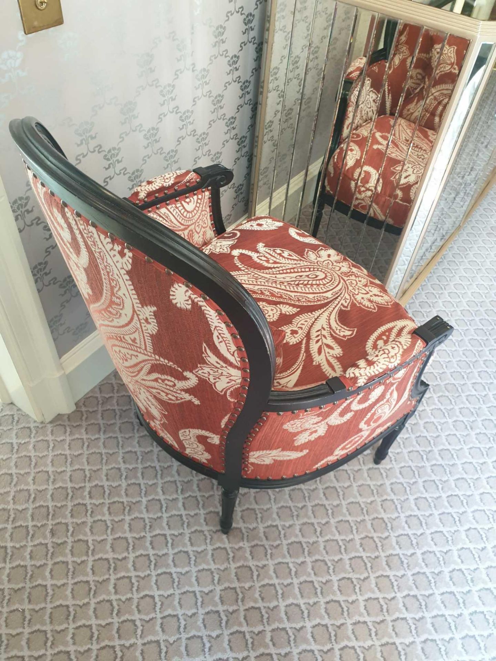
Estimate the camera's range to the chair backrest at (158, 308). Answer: ~1.17 m
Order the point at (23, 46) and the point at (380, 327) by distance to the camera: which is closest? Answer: the point at (23, 46)
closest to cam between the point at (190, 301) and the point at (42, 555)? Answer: the point at (190, 301)
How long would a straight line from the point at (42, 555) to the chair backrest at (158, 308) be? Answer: ~0.88 m
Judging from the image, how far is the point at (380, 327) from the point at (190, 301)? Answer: ~0.67 m
